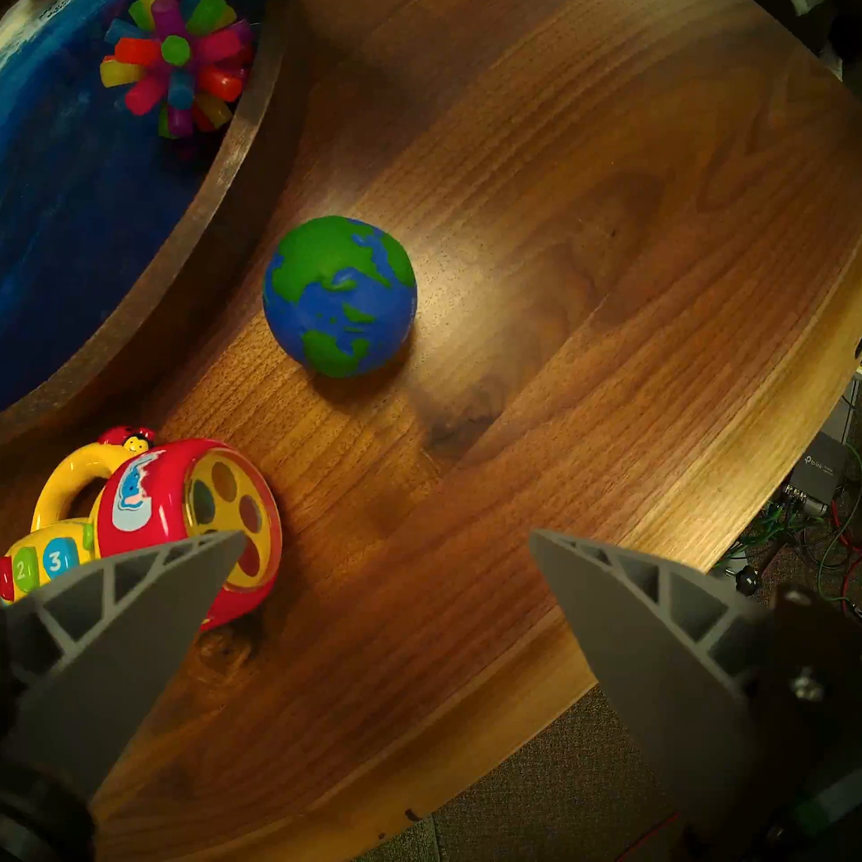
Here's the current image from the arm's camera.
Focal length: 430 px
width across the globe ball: 0.06 metres.
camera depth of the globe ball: 0.15 metres.
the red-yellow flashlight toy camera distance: 0.14 metres.
